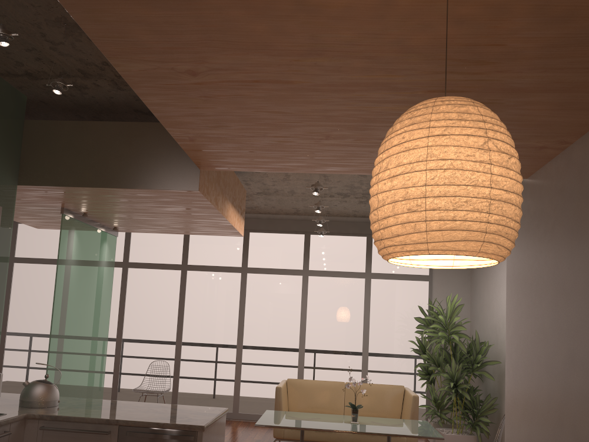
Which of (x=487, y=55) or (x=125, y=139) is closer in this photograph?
(x=487, y=55)

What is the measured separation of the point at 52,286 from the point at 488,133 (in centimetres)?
885

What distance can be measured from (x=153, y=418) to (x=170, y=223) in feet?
9.09

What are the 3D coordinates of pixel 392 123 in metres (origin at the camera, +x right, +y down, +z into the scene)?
(0.58, -0.58, 3.17)

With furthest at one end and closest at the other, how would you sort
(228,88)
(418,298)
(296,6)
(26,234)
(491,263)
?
(26,234) → (418,298) → (228,88) → (296,6) → (491,263)

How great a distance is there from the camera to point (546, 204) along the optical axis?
12.1 feet

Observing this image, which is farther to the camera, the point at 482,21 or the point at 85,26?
the point at 85,26

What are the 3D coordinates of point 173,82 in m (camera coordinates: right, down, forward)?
(-0.63, -0.72, 2.79)

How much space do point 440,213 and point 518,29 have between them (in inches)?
50.5

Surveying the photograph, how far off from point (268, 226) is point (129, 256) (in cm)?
242

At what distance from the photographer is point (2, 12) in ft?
11.0

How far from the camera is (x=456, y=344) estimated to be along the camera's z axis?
7.08 m

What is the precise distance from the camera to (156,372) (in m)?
8.34

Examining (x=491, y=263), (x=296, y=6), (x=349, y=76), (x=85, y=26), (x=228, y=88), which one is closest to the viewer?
(x=491, y=263)

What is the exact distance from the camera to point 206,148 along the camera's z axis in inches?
148

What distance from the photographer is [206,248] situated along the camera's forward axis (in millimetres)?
8707

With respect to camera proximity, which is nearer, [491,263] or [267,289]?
[491,263]

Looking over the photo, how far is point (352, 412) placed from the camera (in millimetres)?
5408

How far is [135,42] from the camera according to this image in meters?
2.42

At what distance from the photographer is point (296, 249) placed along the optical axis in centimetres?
859

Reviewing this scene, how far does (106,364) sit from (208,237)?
2.70 m

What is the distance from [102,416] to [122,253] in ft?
18.8

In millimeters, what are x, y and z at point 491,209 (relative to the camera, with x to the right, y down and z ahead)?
(481, -26, 1284)
